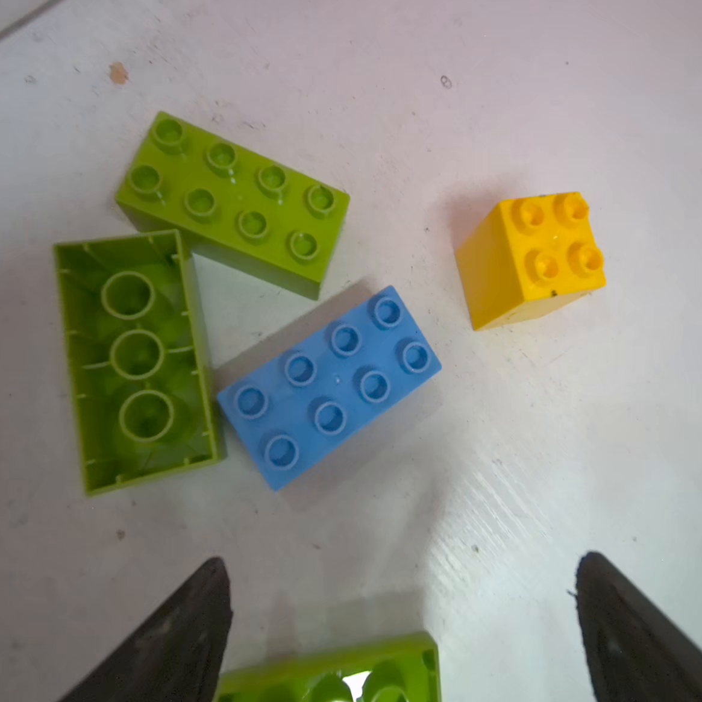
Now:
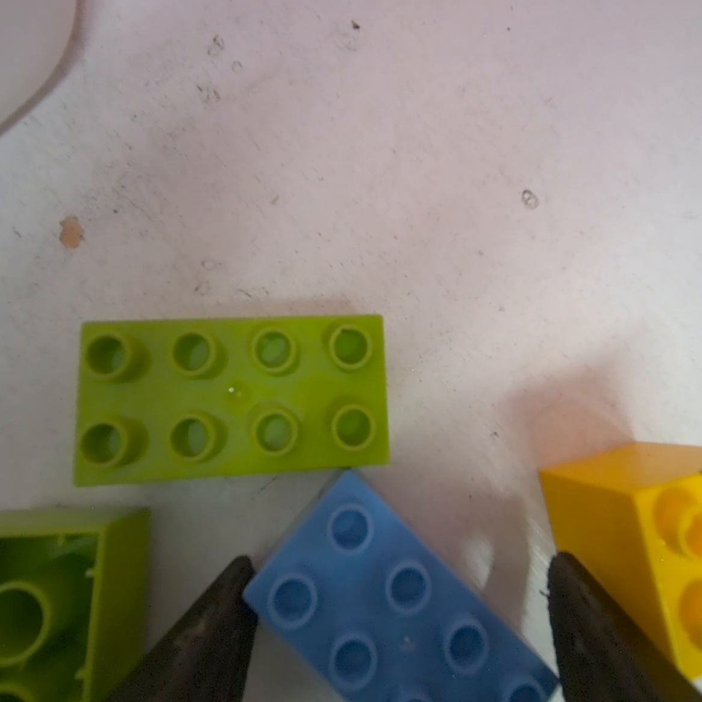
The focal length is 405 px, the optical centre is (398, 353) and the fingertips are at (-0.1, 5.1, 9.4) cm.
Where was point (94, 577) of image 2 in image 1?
[178, 258]
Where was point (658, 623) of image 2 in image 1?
[514, 274]
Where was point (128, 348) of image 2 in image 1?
[184, 132]
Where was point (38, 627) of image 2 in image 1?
[148, 296]
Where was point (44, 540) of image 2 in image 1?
[140, 240]
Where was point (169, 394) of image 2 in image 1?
[195, 171]
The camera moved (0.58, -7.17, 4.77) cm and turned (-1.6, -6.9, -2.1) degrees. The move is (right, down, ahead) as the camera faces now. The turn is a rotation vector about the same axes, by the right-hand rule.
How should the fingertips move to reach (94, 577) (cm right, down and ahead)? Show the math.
Same point in image 1: (178, 258)
Lens distortion: small
Without the rotation = (178, 258) rotated by (1.6, 6.9, 2.1) degrees = (240, 245)
Disparity in y = 245 - 577 = -332 px
Pixels from centre = 245 - 353 = -108 px
Depth = (focal length × move down - pixels from centre × move ahead) / disparity = (405 × (-7.17) - (-108) × 4.77) / (-332) = (-2903.85 - (-515.16)) / (-332) = -2388.69 / (-332) = 7.2 cm
Right of the camera ≈ -5.4 cm
Down from the camera ≈ 3.7 cm
Offset = (right, down, depth) - fingertips = (-5.4, 3.7, 7.2) - (-0.1, 5.1, 9.4) = (-5.3, -1.4, -2.2) cm
Is that point where the fingertips would close? no
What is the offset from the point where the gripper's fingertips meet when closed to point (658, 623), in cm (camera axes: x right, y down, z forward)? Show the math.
Same point in image 1: (514, 274)
Lens distortion: small
Without the rotation = (514, 274) rotated by (1.6, 6.9, 2.1) degrees = (573, 264)
Disparity in y = 264 - 623 = -359 px
Pixels from centre = 264 - 353 = -89 px
Depth = (focal length × move down - pixels from centre × move ahead) / disparity = (405 × (-7.17) - (-89) × 4.77) / (-359) = (-2903.85 - (-424.53)) / (-359) = -2479.32 / (-359) = 6.9 cm
Right of the camera ≈ 4.5 cm
Down from the camera ≈ 4.3 cm
Offset = (right, down, depth) - fingertips = (4.5, 4.3, 6.9) - (-0.1, 5.1, 9.4) = (4.6, -0.8, -2.5) cm
Is that point where the fingertips would close? no
